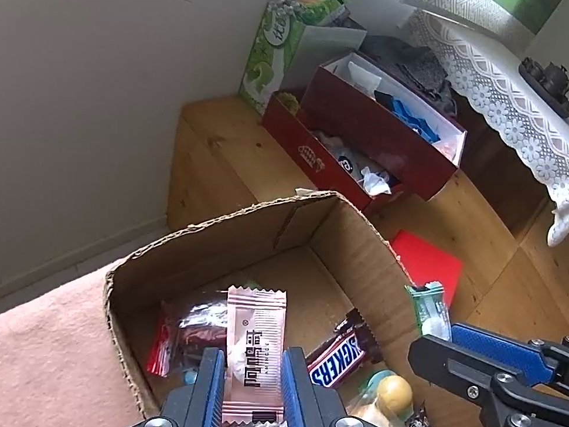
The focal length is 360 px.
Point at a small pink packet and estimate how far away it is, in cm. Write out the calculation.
Position in the image: (254, 311)
Endpoints: (252, 421), (256, 289)
Size in pixels = sqrt((256 - 252)^2 + (421 - 289)^2) = 132 px
Real size: about 4.9 cm
Depth = focal length * real size / size in pixels = 360 * 4.9 / 132 = 13.4 cm
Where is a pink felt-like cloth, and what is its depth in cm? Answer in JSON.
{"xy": [10, 398], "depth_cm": 17.4}
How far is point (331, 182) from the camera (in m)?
0.642
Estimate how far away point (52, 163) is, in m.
0.612
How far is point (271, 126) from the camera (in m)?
0.710
